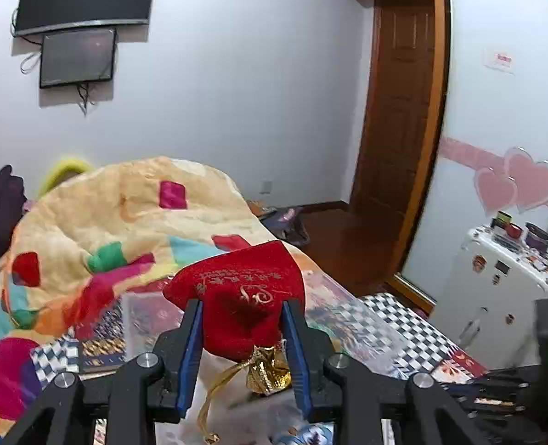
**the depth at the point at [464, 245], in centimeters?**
73.1

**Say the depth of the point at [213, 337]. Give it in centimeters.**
11.5

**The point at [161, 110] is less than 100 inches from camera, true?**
yes

